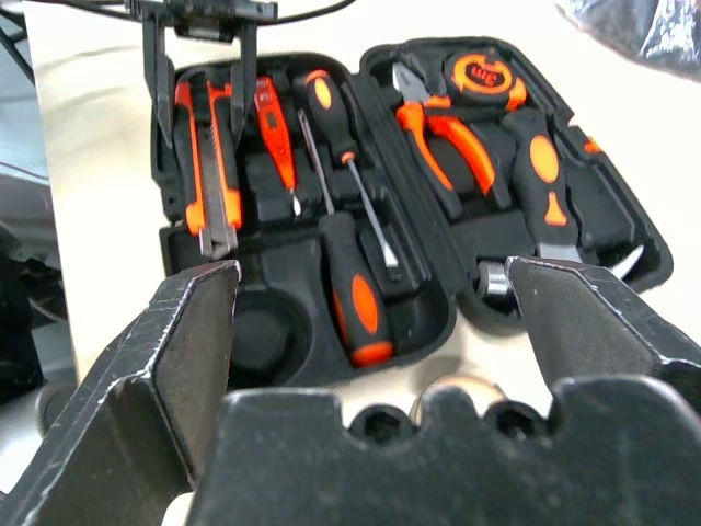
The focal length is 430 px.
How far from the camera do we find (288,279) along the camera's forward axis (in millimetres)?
232

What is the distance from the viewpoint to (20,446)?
29.2cm

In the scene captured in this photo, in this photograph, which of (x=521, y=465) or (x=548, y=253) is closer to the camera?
(x=521, y=465)

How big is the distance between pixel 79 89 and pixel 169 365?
320 millimetres

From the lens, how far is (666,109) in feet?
1.235

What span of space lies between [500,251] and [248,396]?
0.745ft

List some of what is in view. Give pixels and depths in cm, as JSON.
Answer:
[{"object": "tape measure", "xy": [482, 75], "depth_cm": 33.8}]

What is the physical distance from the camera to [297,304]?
0.226 m

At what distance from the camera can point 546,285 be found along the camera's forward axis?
0.086 m

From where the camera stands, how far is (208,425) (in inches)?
2.80

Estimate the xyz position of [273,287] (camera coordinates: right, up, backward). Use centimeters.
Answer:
(-3.9, -1.6, -23.0)

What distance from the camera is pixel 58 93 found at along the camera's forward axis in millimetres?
298

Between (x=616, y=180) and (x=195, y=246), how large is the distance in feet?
0.889

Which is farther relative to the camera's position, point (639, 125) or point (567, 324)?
point (639, 125)

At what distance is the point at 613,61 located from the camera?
0.407 m

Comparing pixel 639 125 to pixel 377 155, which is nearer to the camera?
pixel 377 155

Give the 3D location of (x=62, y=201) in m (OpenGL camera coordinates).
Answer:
(-0.168, 0.033, -0.254)

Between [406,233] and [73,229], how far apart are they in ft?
0.624
